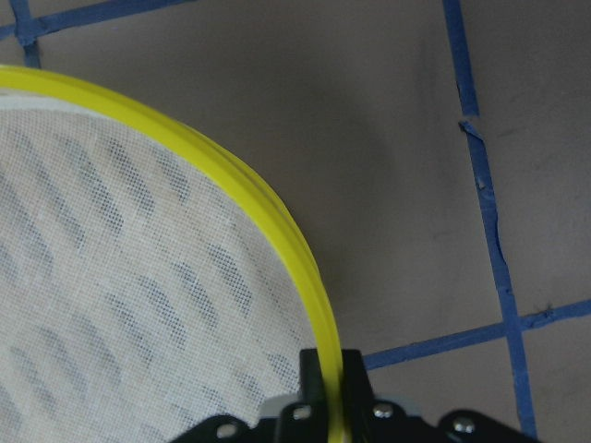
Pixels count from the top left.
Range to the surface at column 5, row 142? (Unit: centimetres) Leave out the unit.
17
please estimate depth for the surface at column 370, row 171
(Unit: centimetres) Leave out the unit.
26
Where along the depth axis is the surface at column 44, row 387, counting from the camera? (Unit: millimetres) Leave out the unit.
189
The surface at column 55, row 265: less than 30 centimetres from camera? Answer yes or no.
Yes
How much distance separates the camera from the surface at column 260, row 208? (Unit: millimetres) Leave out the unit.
133
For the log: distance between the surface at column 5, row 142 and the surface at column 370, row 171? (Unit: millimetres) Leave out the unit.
181
